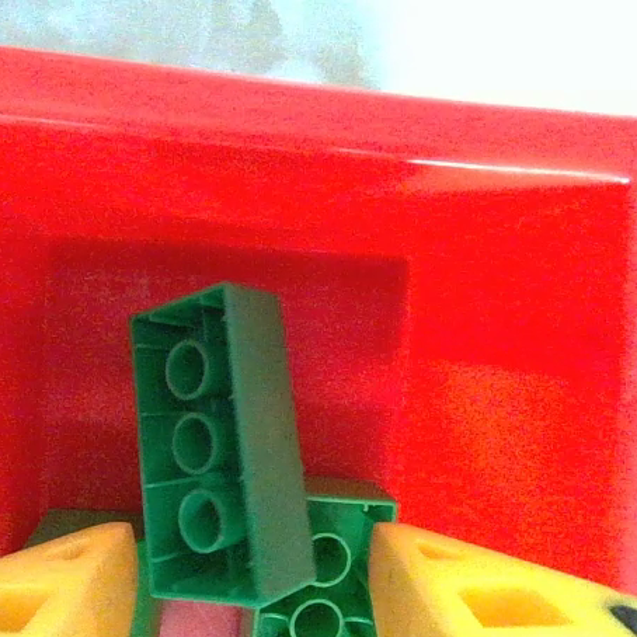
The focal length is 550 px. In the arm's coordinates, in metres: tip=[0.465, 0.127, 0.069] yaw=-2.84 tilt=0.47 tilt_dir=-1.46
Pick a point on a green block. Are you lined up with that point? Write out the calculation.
Green block: at (226, 519)
Spot straight below the gripper: (244, 520)
Error right in the picture ≈ -0.003 m
Error up in the picture ≈ 0.000 m
Picture right, in the arm's axes = (cos(yaw), sin(yaw)) = (cos(-2.84), sin(-2.84)) = (-0.955, -0.297)
Picture up, in the arm's axes = (-sin(yaw), cos(yaw)) = (0.297, -0.955)
Move = error right × picture right + error up × picture up = -0.003 × (-0.955, -0.297) + 0.000 × (0.297, -0.955) = (0.003, 0.001) m
Goal = tip + move = (0.465, 0.127) + (0.003, 0.001) = (0.468, 0.128) m
Length of the move = √(0.003² + 0.001²) = 0.003 m
Lined up (within 0.02 m)? 0.003 < 0.02, so yes
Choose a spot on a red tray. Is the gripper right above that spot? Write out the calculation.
Red tray: at (7, 199)
Spot straight below the gripper: (244, 520)
Error right in the picture ≈ -0.043 m
Error up in the picture ≈ 0.060 m
Picture right, in the arm's axes = (cos(yaw), sin(yaw)) = (cos(-2.84), sin(-2.84)) = (-0.955, -0.297)
Picture up, in the arm's axes = (-sin(yaw), cos(yaw)) = (0.297, -0.955)
Move = error right × picture right + error up × picture up = -0.043 × (-0.955, -0.297) + 0.060 × (0.297, -0.955) = (0.059, -0.045) m
Goal = tip + move = (0.465, 0.127) + (0.059, -0.045) = (0.524, 0.082) m
Length of the move = √(0.059² + (-0.045)²) = 0.074 m
Lined up (within 0.02 m)? 0.074 ≥ 0.02, so no
